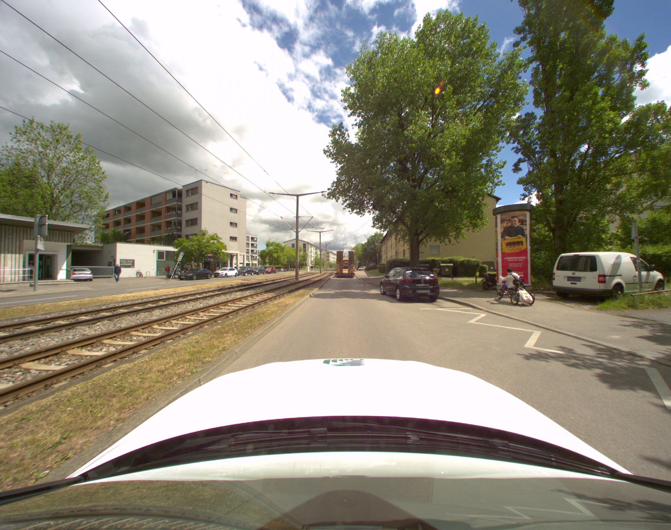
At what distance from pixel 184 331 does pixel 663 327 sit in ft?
36.5

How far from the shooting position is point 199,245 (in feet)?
118

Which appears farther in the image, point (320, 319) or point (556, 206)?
point (556, 206)

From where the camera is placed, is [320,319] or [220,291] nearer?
[320,319]

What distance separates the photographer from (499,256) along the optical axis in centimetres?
1238

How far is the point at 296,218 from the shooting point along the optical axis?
2851 centimetres

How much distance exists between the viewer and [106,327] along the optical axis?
22.3 feet

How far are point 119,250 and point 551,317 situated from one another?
158ft

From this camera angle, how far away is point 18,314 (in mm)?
8255

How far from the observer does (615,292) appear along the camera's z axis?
345 inches

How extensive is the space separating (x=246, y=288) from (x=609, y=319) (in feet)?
57.7

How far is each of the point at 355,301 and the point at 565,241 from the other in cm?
1213

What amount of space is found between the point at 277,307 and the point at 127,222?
72.1 m

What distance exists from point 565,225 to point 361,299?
38.3ft

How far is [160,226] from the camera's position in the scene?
5327 cm

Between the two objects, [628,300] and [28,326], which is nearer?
[28,326]

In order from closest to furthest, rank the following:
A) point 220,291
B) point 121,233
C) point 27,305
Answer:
point 27,305, point 220,291, point 121,233

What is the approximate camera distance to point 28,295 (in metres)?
14.7

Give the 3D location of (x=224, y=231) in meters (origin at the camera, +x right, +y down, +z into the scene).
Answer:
(-21.87, -6.01, 47.61)

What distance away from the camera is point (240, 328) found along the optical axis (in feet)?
19.5

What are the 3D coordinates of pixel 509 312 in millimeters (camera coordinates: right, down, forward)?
(5270, 1492, 7803)

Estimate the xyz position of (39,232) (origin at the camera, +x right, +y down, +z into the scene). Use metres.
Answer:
(-23.63, -2.42, 19.73)

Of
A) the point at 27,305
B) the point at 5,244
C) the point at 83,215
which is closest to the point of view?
the point at 27,305
